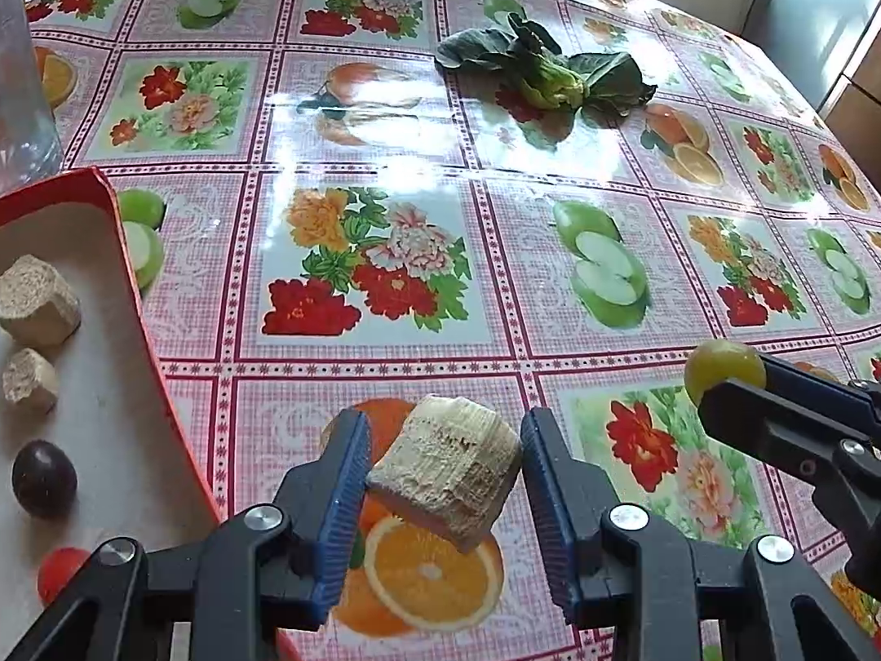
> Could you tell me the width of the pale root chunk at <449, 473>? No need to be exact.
approximately 3 centimetres
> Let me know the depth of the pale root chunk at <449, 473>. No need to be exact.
approximately 10 centimetres
